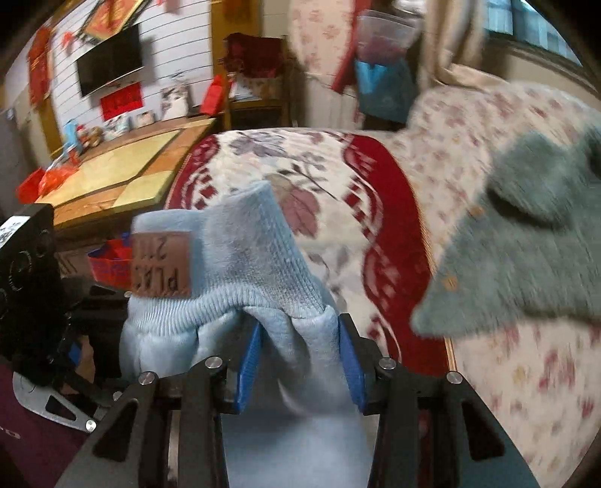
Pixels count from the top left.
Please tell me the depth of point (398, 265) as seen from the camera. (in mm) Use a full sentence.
Point (398, 265) has a depth from the camera of 385 millimeters.

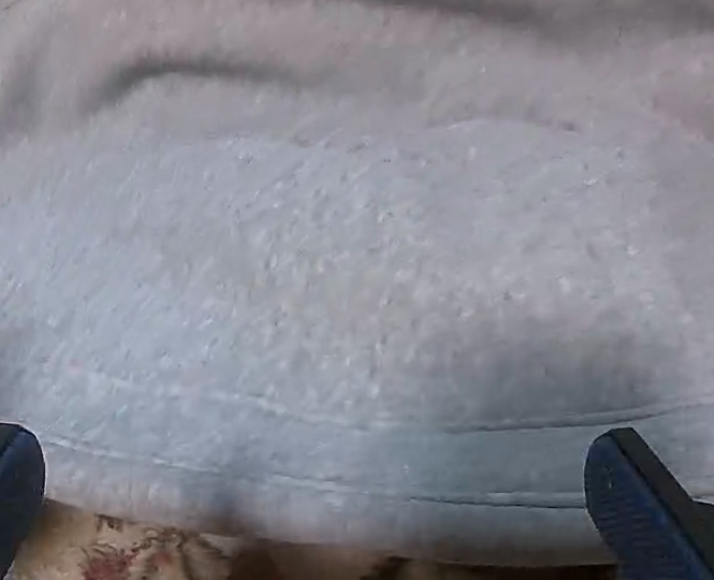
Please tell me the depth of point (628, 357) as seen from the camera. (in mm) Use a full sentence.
Point (628, 357) has a depth from the camera of 212 millimeters.

